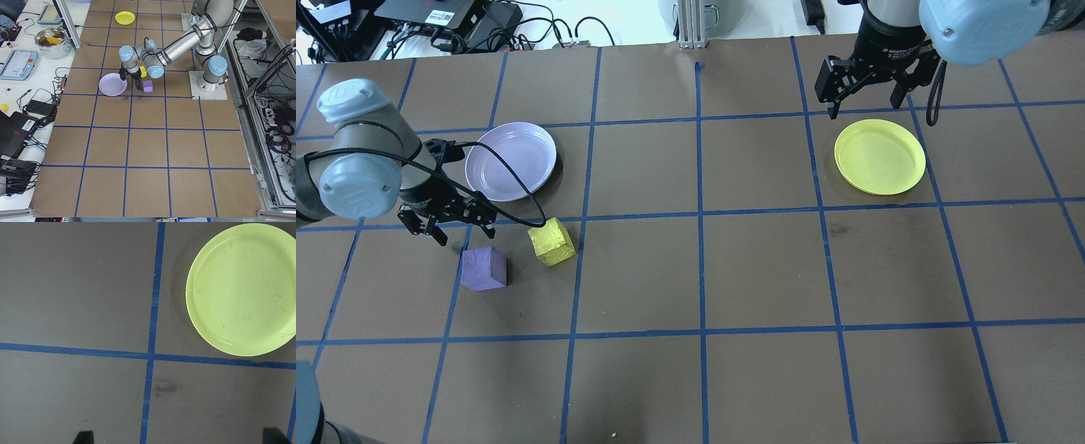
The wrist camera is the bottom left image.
range to the yellow plate seen at (x=249, y=289) - 0.394 metres
range to the surface at (x=269, y=433) - 0.135 metres
range to the surface at (x=61, y=410) - 0.424 metres
range to the surface at (x=212, y=323) - 0.400 metres
range to the surface at (x=1, y=440) - 0.431 metres
